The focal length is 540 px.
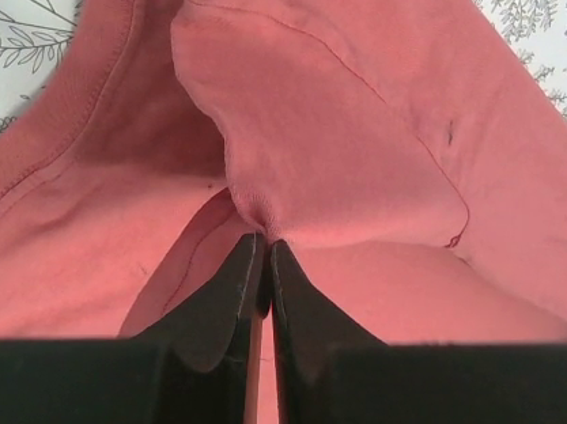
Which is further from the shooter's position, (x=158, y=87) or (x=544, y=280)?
(x=544, y=280)

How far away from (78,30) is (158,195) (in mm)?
76

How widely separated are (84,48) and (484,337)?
0.41 m

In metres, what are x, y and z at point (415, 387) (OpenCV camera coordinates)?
(0.008, 0.010, 0.032)

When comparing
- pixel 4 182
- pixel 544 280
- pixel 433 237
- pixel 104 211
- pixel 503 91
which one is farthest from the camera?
pixel 544 280

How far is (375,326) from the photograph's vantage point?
1.223ft

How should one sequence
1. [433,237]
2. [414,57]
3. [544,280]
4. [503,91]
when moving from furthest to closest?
[544,280] > [433,237] > [503,91] > [414,57]

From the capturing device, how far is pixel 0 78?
185 mm

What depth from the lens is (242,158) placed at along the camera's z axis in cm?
16.6

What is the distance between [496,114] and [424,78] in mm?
67

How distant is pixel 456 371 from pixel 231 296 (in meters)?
0.07

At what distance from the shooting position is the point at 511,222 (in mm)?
368

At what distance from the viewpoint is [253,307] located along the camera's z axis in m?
0.09

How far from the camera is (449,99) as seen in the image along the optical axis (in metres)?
0.28

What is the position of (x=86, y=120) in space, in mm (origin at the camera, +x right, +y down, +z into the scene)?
(-75, -35, 200)

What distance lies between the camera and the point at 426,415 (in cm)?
3.1

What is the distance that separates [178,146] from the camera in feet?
0.74

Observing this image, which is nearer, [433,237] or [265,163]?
[265,163]

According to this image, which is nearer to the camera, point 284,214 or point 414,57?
point 284,214

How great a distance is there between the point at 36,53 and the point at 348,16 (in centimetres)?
12.5

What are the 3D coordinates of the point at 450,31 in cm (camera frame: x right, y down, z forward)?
(8.1, -8.8, 25.6)

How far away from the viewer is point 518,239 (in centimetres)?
38.5

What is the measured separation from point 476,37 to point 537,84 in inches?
2.71
